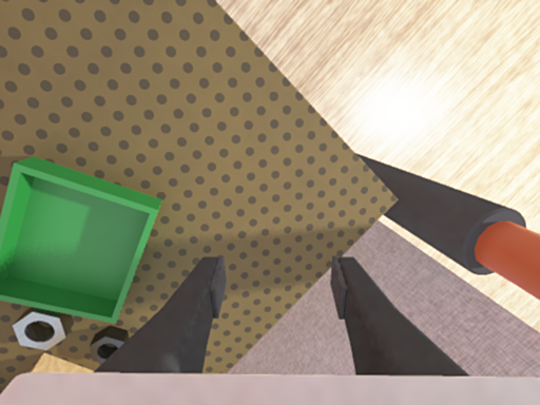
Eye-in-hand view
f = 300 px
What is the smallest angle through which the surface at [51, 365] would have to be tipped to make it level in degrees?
approximately 90 degrees

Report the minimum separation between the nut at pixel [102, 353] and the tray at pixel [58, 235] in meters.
approximately 0.027 meters

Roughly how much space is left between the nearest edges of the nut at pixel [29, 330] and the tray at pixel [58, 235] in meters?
approximately 0.012 meters

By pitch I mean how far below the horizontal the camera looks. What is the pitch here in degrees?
approximately 68 degrees

